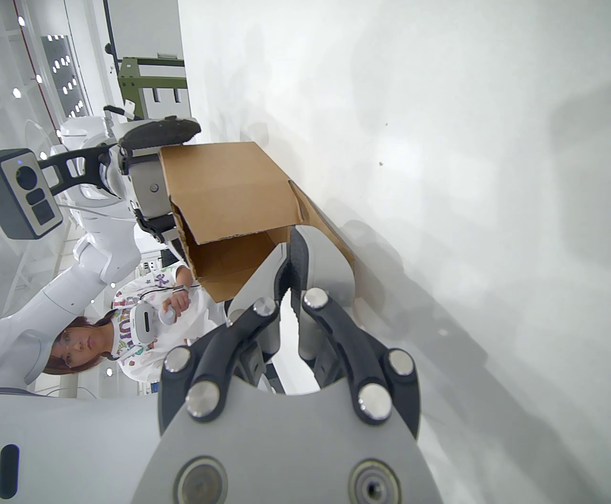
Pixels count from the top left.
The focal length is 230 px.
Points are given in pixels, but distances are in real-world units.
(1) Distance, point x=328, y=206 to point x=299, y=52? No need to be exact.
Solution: 8 cm.
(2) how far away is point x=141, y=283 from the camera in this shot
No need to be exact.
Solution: 92 cm.
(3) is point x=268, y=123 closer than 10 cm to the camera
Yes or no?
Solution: No.
